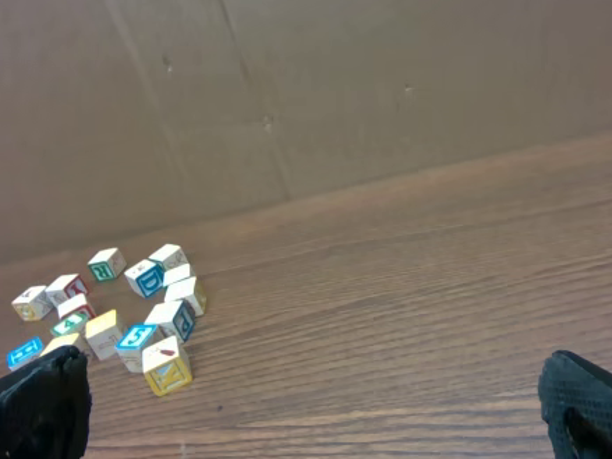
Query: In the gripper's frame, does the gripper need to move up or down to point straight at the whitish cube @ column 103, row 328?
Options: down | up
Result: down
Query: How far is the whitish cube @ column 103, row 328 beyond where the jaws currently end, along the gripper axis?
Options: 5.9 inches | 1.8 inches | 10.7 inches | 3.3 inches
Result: 10.7 inches
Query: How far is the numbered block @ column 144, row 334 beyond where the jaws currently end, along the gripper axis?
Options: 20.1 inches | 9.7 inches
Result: 9.7 inches
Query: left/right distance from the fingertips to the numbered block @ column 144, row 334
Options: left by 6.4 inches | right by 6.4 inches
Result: left by 6.4 inches
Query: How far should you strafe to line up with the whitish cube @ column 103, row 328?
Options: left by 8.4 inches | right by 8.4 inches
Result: left by 8.4 inches
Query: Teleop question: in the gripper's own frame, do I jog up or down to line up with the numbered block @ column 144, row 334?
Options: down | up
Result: down
